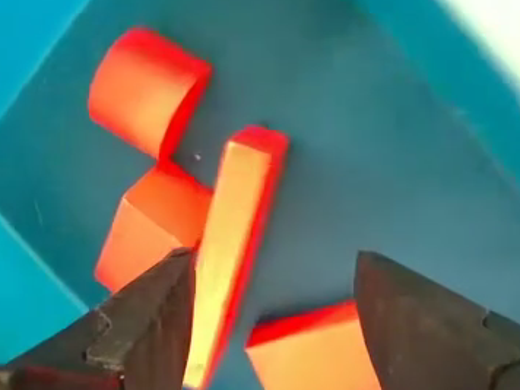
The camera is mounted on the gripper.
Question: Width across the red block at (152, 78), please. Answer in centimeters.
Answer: 3.4

